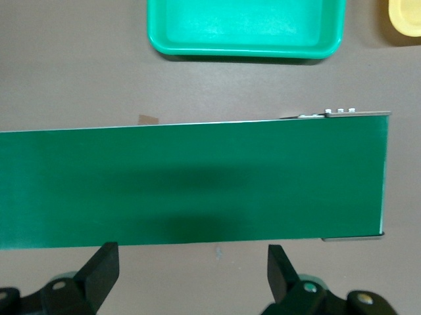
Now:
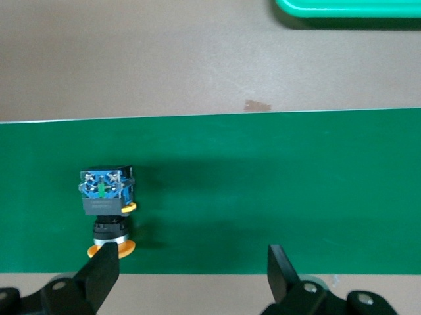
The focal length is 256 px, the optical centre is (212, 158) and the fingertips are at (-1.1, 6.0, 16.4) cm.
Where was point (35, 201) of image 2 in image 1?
out of view
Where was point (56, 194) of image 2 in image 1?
out of view
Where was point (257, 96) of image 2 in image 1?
[147, 112]
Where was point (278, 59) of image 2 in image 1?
[161, 83]
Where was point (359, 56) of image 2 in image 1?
[221, 81]
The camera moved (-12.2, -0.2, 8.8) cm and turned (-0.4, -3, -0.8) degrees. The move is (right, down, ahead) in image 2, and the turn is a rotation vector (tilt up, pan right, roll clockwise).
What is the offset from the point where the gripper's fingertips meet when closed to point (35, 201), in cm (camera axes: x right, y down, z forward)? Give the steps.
In image 1: out of view, so can't triangulate
Depth ≈ 23.9 cm
Right of the camera ≈ -16.7 cm
Down from the camera ≈ 4.1 cm
From the fingertips = (right, down, depth) - fingertips = (-16.7, 4.1, 23.9) - (-1.1, 6.0, 16.4) = (-15.6, -1.9, 7.5) cm
Between the fingers? no
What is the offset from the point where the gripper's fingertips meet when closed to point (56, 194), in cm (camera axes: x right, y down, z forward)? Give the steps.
In image 1: out of view, so can't triangulate
Depth ≈ 23.7 cm
Right of the camera ≈ -14.6 cm
Down from the camera ≈ 3.4 cm
From the fingertips = (right, down, depth) - fingertips = (-14.6, 3.4, 23.7) - (-1.1, 6.0, 16.4) = (-13.5, -2.6, 7.3) cm
Between the fingers? no
